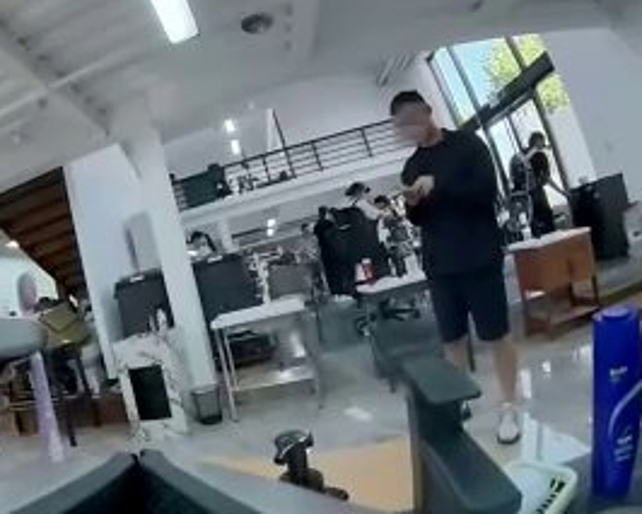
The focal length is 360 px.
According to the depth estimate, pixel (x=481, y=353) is 10.5 feet from the camera.
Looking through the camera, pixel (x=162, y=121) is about 9.8 feet away.
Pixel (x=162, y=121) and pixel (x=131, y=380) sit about 7.5 feet from each other.
